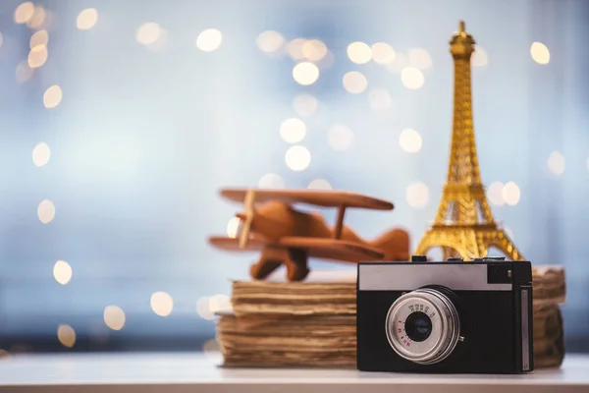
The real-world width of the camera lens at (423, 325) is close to 4.6 cm.
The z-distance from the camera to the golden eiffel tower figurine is 90.0 cm.
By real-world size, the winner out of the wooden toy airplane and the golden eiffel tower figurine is the golden eiffel tower figurine.
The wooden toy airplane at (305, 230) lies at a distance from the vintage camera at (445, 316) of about 14.8 cm.
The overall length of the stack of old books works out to 21.7 cm.
